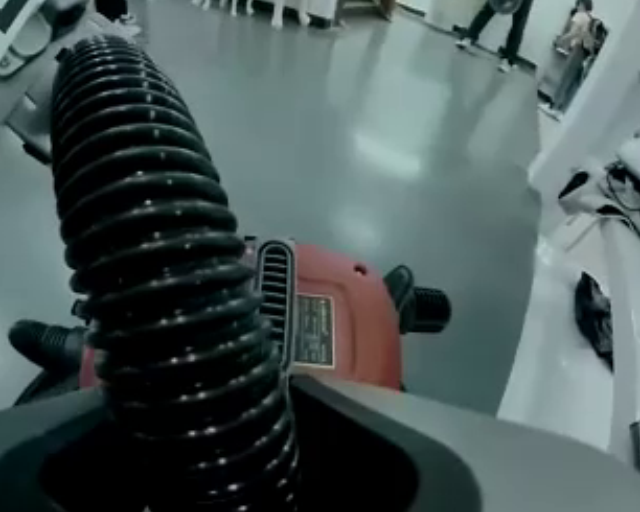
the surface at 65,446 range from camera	52 mm.
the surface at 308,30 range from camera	2199 mm.
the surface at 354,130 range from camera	1323 mm.
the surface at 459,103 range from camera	1884 mm.
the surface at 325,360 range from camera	239 mm.
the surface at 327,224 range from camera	939 mm.
